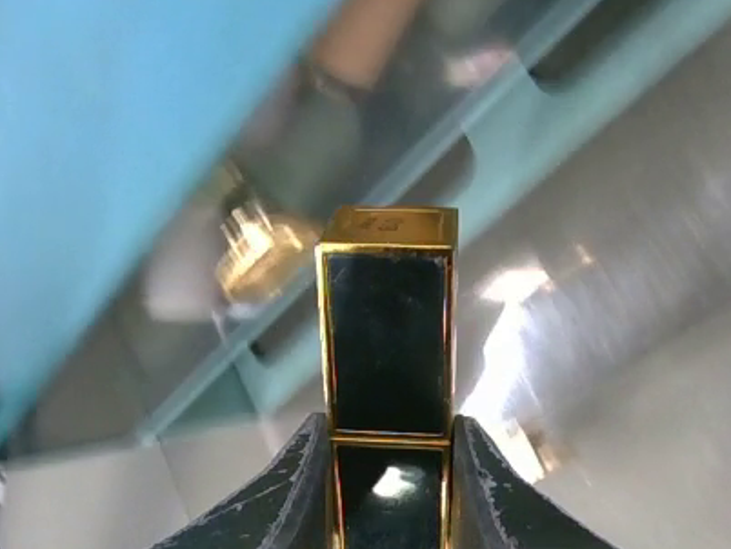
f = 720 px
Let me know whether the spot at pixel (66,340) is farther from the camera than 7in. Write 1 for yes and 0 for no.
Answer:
1
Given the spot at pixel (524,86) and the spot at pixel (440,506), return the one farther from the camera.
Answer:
In terms of distance to the camera, between the spot at pixel (524,86) and the spot at pixel (440,506) the larger belongs to the spot at pixel (524,86).
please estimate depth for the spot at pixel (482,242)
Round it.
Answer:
From where the picture was taken, the spot at pixel (482,242) is about 13in away.
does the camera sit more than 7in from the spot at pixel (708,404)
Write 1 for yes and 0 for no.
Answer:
1
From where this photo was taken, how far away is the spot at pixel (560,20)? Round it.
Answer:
Relative to the camera, the spot at pixel (560,20) sits at a depth of 9in.
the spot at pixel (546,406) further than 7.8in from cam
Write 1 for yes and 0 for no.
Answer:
1
